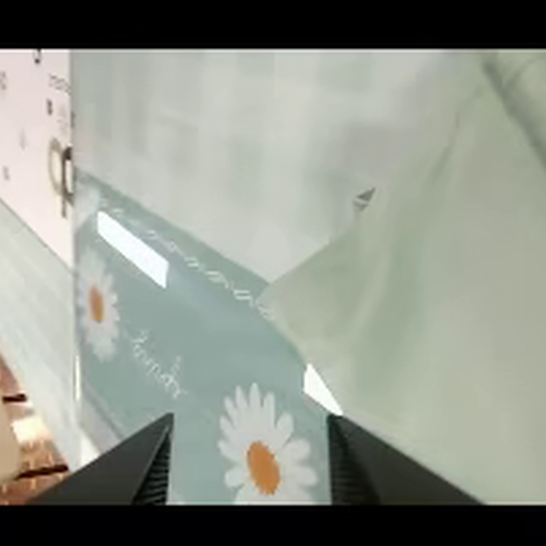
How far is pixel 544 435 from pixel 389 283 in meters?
0.101

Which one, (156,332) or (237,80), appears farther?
(156,332)

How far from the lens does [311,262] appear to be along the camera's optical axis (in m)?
0.369

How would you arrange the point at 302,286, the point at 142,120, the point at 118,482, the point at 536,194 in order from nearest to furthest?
the point at 118,482
the point at 536,194
the point at 302,286
the point at 142,120

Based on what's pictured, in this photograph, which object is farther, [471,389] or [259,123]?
[259,123]

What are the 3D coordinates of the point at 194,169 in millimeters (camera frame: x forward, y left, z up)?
(470, 59, 77)

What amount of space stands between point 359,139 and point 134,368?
38.3 centimetres

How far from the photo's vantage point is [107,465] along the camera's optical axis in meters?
0.146

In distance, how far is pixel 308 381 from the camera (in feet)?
1.272

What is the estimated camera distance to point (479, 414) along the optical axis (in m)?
0.283

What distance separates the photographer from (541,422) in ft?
0.851

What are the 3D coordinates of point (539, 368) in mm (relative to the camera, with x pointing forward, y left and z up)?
(258, -109, -39)

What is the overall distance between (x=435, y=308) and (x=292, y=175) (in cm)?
12.6

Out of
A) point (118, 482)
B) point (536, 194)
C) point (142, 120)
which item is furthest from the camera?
point (142, 120)

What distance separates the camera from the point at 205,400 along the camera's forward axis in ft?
1.654

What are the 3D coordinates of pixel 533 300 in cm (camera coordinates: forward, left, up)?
(25.7, -10.5, -1.1)

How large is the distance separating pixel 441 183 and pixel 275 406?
20.1 centimetres

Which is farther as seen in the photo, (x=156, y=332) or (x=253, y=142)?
(x=156, y=332)

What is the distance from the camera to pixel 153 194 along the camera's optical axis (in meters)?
0.534

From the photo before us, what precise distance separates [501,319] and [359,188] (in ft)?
0.332

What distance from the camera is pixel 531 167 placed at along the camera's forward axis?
252mm

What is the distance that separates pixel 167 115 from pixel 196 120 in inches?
1.92

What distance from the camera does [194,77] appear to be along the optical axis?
0.455 metres
